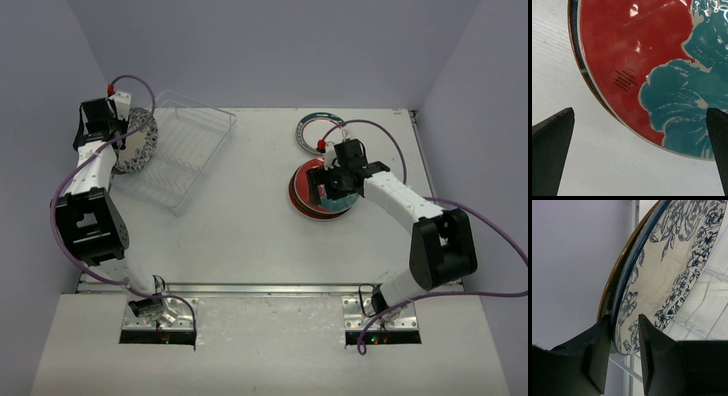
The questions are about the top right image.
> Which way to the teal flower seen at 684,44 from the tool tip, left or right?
Hmm, right.
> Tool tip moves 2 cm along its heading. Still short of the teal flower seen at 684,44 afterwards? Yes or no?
Yes
